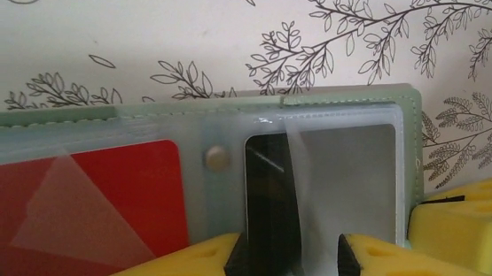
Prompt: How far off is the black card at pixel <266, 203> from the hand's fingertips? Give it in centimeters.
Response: 1.5 cm

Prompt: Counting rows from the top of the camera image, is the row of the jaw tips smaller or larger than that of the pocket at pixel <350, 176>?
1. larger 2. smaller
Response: 1.

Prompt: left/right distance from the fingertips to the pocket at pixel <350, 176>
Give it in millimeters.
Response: right: 19 mm

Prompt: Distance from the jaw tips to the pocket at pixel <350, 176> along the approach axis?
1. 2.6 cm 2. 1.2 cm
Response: 1.

